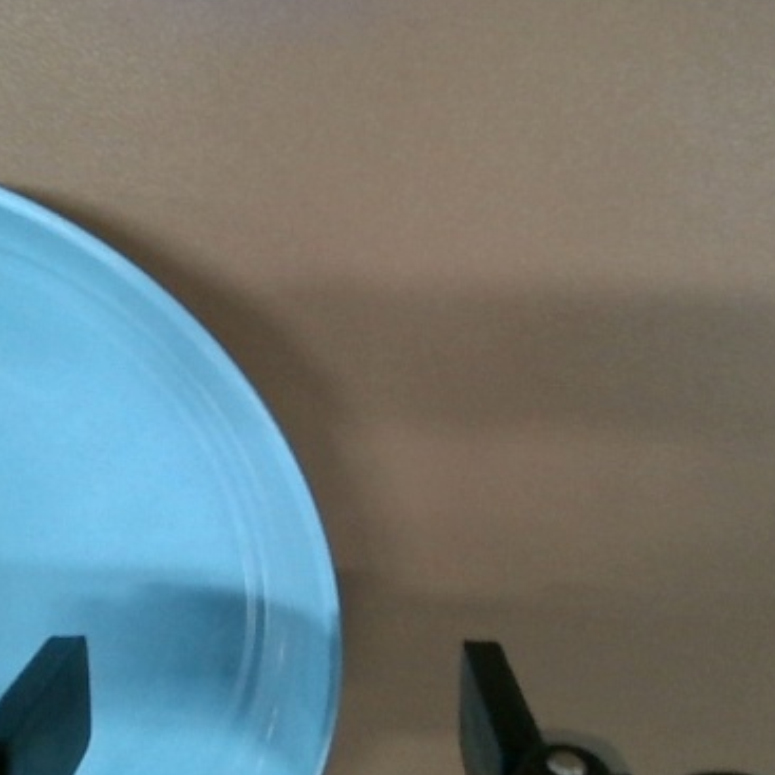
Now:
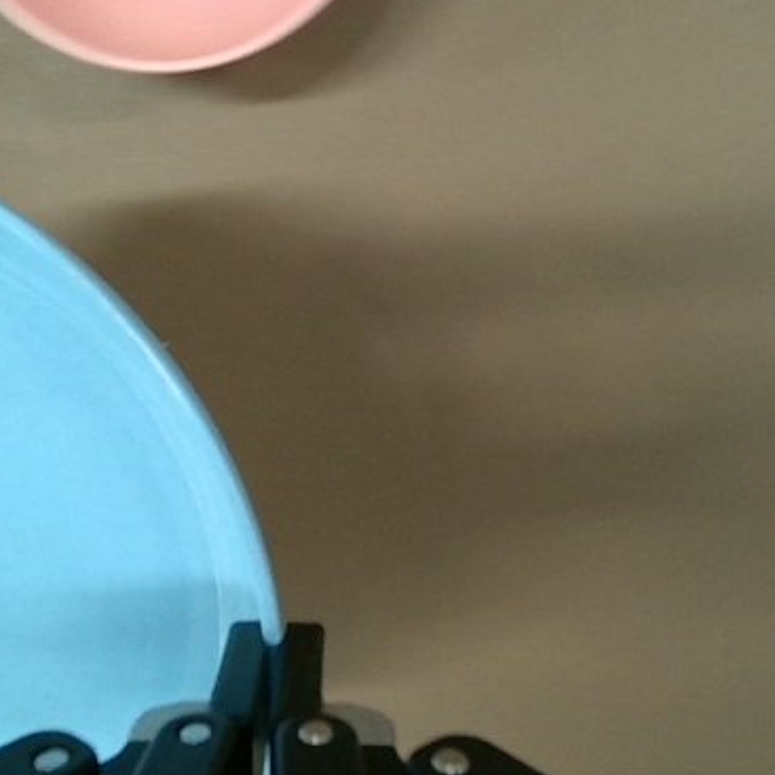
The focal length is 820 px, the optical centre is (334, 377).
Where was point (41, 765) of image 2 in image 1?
on the gripper
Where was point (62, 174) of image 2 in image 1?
out of view
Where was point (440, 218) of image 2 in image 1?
out of view
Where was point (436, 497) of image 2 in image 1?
out of view
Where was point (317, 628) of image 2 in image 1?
on the gripper
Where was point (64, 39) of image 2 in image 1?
out of view
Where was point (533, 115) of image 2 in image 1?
out of view
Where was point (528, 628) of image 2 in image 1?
out of view
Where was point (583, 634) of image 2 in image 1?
out of view
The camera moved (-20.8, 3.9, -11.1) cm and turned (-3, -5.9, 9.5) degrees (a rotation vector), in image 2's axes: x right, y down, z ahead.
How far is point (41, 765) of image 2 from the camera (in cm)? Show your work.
Match in image 1: it moves with the camera, so can't triangulate
Estimated depth ≈ 10.8 cm
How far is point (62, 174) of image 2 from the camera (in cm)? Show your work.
Match in image 1: out of view, so can't triangulate
Estimated depth ≈ 29.5 cm
